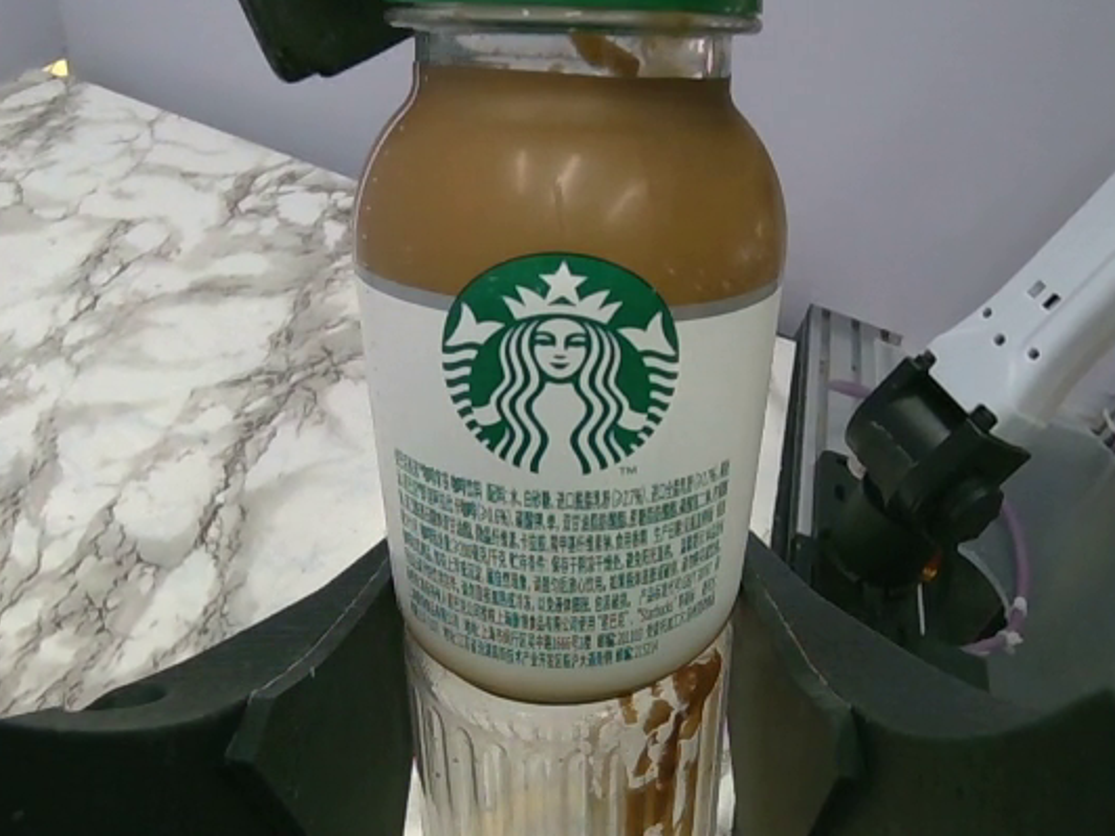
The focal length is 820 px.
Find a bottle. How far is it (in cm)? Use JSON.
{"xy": [571, 229], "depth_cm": 7.8}
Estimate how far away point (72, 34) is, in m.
0.764
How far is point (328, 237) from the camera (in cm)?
66.2
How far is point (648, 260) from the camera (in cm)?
7.9
